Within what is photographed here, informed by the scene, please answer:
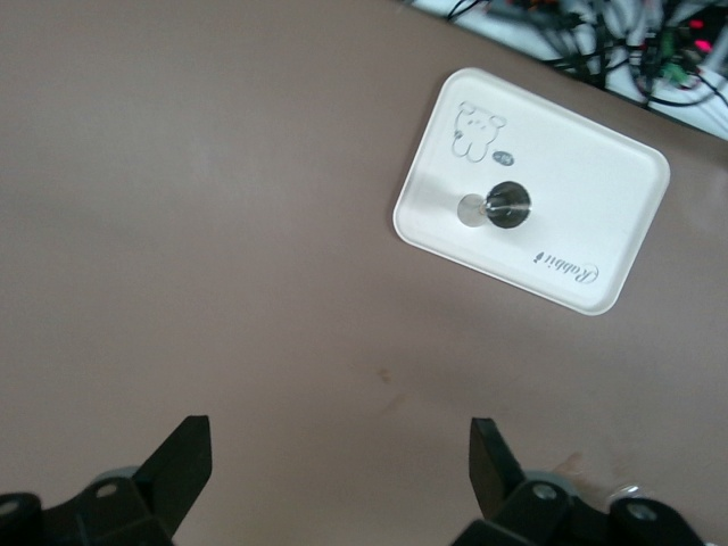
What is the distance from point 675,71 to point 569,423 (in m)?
0.463

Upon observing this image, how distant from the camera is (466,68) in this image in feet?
1.727

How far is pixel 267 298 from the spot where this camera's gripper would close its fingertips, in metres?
0.396

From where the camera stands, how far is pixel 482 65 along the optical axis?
0.529m

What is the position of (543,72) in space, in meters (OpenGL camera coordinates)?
(0.214, 0.251, -0.534)

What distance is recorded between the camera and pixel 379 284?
55.0cm

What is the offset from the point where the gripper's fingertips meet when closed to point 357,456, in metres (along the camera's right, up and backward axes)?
(-0.003, -0.170, -0.407)

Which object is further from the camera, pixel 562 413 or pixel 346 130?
pixel 562 413

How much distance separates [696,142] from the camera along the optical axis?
21.82 inches

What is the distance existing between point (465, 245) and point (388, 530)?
1.285ft

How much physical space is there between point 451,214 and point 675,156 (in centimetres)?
29.8

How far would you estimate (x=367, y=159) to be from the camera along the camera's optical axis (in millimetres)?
532

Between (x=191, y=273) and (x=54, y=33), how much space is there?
308mm

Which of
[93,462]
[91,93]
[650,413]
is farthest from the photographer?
[650,413]

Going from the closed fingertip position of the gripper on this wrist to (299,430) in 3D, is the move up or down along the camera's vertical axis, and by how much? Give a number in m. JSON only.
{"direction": "down", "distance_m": 0.133}

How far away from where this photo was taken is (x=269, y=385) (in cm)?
55.4

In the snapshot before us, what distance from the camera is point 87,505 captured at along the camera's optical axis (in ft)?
0.330

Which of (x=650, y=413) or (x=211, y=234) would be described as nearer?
(x=211, y=234)

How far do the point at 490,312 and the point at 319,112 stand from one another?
0.325 metres

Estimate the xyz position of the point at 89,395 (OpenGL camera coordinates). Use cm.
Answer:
(-34.5, -14.5, -54.1)

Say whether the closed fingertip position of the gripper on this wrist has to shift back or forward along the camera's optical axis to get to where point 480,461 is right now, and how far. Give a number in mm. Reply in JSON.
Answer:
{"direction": "back", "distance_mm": 28}

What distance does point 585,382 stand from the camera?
581 millimetres

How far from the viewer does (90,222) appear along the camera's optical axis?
519 millimetres

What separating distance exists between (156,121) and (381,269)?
12.50 inches

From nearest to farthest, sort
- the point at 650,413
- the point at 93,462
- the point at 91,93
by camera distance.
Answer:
1. the point at 91,93
2. the point at 93,462
3. the point at 650,413

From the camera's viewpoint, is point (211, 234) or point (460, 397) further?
point (460, 397)

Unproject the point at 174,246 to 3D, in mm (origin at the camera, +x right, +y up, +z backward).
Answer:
(-232, 38, -529)
